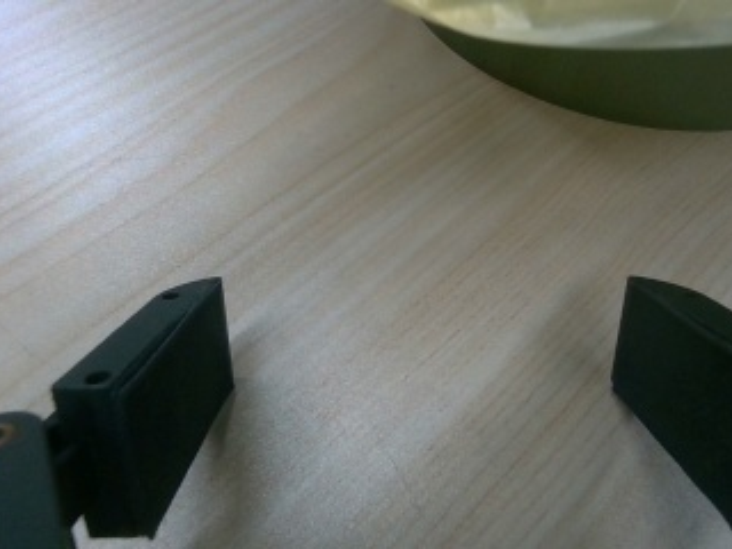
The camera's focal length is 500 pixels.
**Point (149, 234) is how far from the camera?**
Approx. 12.1 centimeters

**Compared with point (355, 44), is point (666, 383) farther from the camera? Reply YES or NO.**
NO

**Which one's further back, point (595, 387) or point (156, 470)?**
Point (595, 387)

